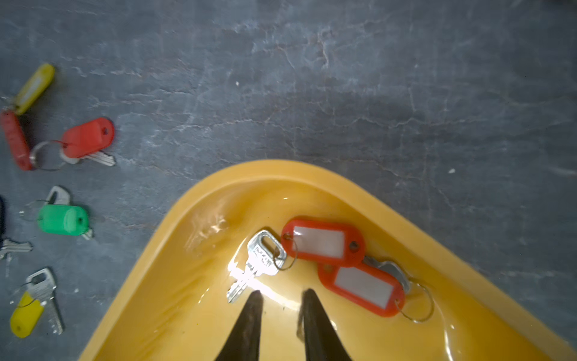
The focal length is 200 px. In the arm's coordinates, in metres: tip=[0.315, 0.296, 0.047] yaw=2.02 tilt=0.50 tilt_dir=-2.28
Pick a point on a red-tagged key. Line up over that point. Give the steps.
Red-tagged key: pixel (329, 243)
Going straight down, the gripper lands at: (294, 266)
Offset right in the image ≈ 0.021 m
Offset up in the image ≈ 0.016 m
Image right, in the arm's axes = (cos(yaw), sin(yaw)) = (cos(2.02), sin(2.02)) = (-0.434, 0.901)
Image up, in the arm's axes = (-sin(yaw), cos(yaw)) = (-0.901, -0.434)
Move = offset right · image right + offset up · image up = 0.021 · (-0.434, 0.901) + 0.016 · (-0.901, -0.434) = (-0.024, 0.012) m
New position = tip + move = (0.315, 0.296) + (-0.024, 0.012) = (0.291, 0.308) m
Distance to move = √((-0.024)² + 0.012²) = 0.027 m
Lined up to begin with (within 0.02 m)? 0.027 ≥ 0.02, so no
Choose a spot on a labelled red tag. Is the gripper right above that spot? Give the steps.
Labelled red tag: pixel (367, 286)
Going straight down, the gripper lands at: (294, 266)
Offset right in the image ≈ 0.042 m
Offset up in the image ≈ -0.006 m
Image right, in the arm's axes = (cos(yaw), sin(yaw)) = (cos(2.02), sin(2.02)) = (-0.434, 0.901)
Image up, in the arm's axes = (-sin(yaw), cos(yaw)) = (-0.901, -0.434)
Move = offset right · image right + offset up · image up = 0.042 · (-0.434, 0.901) + (-0.006) · (-0.901, -0.434) = (-0.013, 0.040) m
New position = tip + move = (0.315, 0.296) + (-0.013, 0.040) = (0.302, 0.336) m
Distance to move = √((-0.013)² + 0.040²) = 0.042 m
Lined up (within 0.02 m)? 0.042 ≥ 0.02, so no
